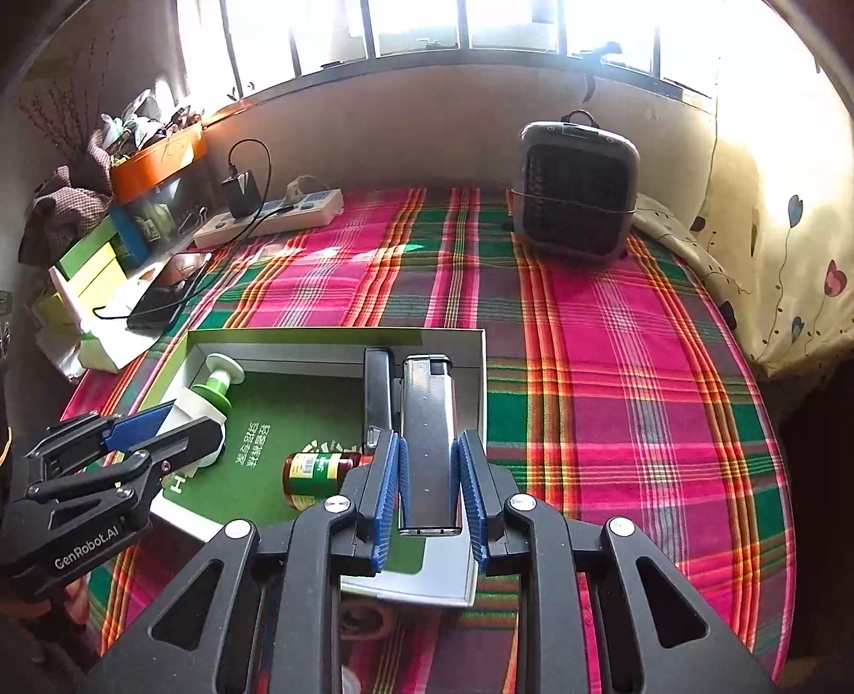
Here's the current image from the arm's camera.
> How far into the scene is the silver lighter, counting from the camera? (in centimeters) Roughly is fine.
12
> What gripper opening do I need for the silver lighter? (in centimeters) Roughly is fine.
2
